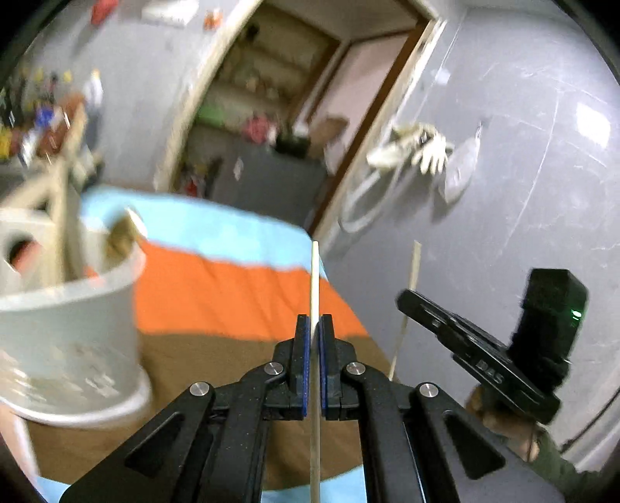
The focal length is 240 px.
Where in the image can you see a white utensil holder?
[74,321]

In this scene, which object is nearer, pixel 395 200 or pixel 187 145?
pixel 395 200

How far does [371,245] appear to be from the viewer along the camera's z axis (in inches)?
39.26

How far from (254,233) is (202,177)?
151.7 cm

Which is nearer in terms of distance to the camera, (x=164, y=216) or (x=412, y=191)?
(x=164, y=216)

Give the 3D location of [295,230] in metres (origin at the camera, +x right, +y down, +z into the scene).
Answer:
(-0.037, -0.071, 0.539)

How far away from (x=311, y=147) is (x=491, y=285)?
125.4cm

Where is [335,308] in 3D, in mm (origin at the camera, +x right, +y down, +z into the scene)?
(39, 77, 383)

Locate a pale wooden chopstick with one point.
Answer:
(314,279)

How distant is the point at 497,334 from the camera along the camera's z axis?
1.694 ft

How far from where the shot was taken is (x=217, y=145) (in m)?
1.691

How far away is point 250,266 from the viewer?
371 millimetres

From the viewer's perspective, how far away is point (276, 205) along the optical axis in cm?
127.3

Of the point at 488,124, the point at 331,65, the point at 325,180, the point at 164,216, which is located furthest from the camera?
the point at 331,65

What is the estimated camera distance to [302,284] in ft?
1.285

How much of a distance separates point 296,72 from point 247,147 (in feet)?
3.971

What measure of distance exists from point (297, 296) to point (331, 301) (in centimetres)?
6.7

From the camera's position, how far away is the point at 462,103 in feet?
2.147

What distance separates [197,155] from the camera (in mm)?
1644
